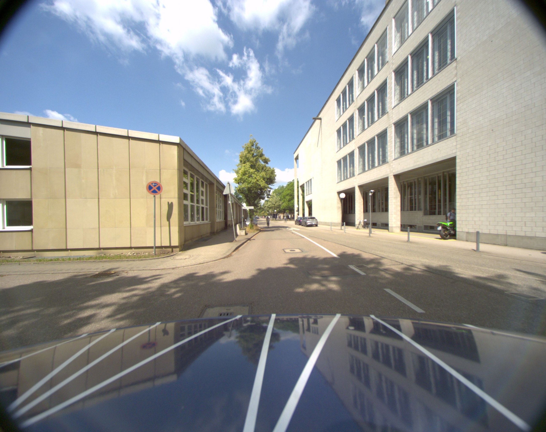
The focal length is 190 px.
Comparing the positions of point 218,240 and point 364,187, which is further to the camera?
point 364,187

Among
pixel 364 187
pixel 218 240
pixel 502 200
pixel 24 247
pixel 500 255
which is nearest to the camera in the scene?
pixel 500 255

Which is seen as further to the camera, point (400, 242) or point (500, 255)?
point (400, 242)

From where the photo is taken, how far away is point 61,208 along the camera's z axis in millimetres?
7828

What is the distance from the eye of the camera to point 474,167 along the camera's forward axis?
385 inches

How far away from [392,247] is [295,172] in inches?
1802

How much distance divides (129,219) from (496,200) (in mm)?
16480

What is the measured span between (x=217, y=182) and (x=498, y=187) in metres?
17.5

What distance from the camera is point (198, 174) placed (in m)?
11.8

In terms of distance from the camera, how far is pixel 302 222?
30.2 meters

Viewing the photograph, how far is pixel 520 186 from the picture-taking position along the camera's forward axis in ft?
26.6

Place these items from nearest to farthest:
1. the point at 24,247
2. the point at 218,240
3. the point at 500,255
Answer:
the point at 500,255, the point at 24,247, the point at 218,240

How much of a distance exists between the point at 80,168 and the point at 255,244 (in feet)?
28.5

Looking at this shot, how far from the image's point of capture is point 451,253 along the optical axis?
796 centimetres

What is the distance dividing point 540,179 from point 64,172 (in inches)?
748

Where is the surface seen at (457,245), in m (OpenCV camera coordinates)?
(8.86, 1.31, 9.25)

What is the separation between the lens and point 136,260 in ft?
24.7

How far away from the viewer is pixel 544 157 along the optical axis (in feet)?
24.3

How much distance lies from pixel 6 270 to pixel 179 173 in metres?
6.41

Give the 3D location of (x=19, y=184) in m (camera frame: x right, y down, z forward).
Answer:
(-10.18, -1.35, 7.66)

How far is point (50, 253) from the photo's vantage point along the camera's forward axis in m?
7.88

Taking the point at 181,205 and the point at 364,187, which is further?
the point at 364,187

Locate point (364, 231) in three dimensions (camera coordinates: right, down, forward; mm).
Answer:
(7884, 1199, 16674)
